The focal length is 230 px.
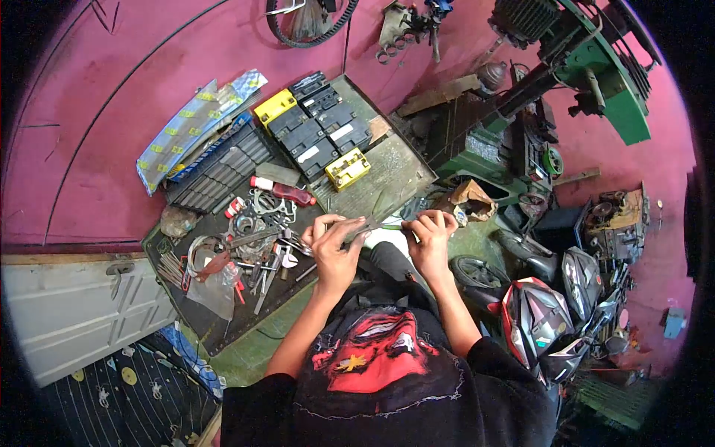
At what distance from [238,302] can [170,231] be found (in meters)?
0.325

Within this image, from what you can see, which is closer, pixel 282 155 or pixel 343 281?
pixel 343 281

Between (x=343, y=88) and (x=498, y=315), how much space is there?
1.289 metres

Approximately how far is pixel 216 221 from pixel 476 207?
128.4cm

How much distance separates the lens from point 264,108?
21.90 inches

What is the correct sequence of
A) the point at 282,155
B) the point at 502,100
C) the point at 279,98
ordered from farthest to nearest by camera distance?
the point at 502,100
the point at 282,155
the point at 279,98

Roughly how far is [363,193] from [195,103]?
0.531 m

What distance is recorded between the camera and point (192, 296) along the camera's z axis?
61.4 cm

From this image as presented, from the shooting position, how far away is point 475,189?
1.038 meters

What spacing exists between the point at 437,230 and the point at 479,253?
4.256ft

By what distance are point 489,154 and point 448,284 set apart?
0.880 m

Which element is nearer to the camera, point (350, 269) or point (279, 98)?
point (350, 269)

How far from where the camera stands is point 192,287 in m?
0.621

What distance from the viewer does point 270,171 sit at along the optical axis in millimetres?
640

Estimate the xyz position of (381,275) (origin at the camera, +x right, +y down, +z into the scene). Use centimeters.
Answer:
(8.4, 14.4, 63.6)

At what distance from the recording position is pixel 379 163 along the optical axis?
27.90 inches

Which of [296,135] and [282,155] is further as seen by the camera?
[282,155]

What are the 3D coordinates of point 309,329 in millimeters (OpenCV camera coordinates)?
(-74, 189, 379)

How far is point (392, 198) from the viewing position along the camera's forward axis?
69.8cm

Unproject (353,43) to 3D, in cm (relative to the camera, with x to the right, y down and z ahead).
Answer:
(0.6, -56.2, 55.0)

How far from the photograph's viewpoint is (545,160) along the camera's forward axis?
31.80 inches

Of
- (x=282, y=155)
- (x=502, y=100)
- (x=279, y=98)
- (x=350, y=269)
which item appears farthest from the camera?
(x=502, y=100)

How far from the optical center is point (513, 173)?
0.956 meters
